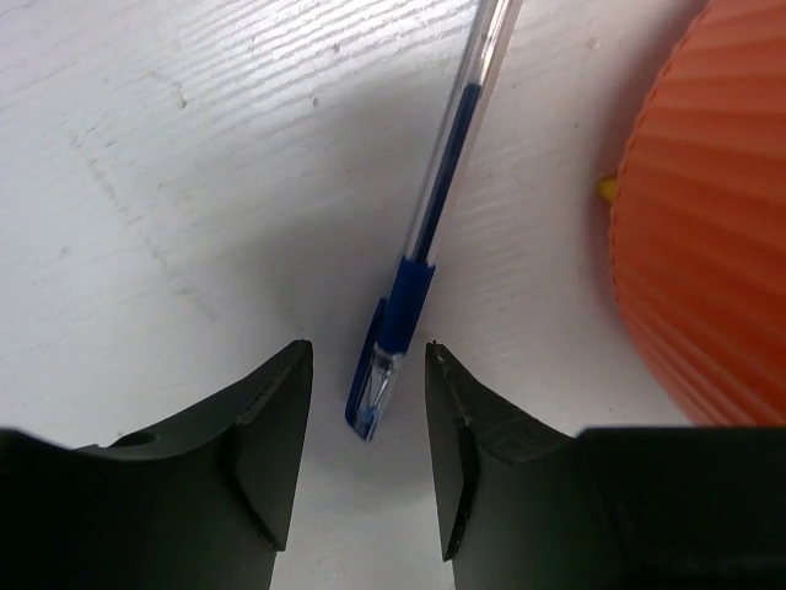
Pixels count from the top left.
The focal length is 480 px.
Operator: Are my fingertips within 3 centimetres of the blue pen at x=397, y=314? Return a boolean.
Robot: True
